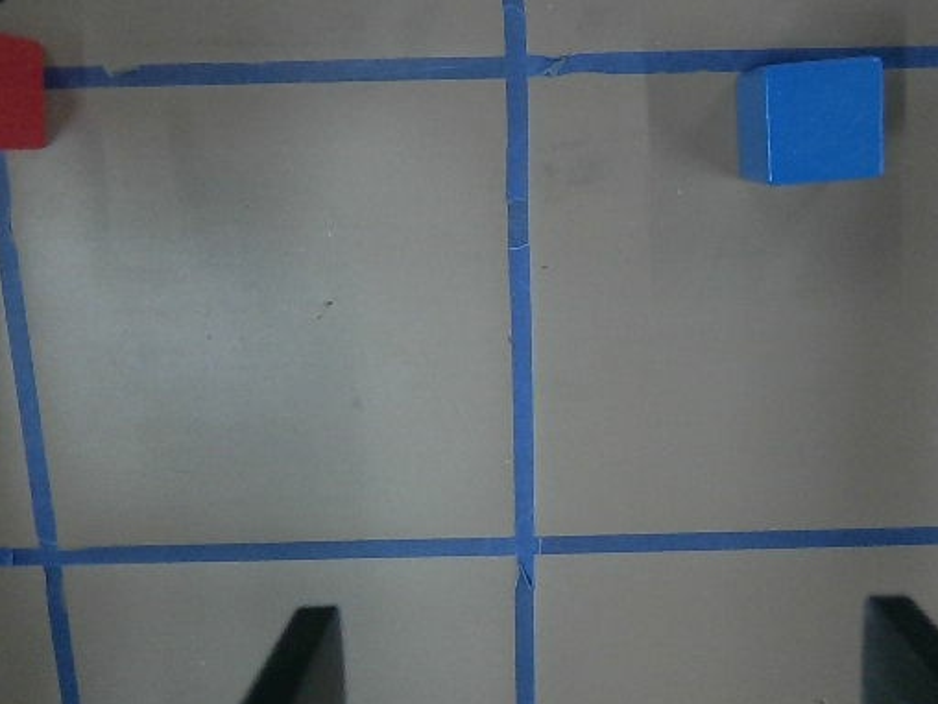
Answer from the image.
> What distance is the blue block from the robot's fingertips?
approximately 26.1 cm
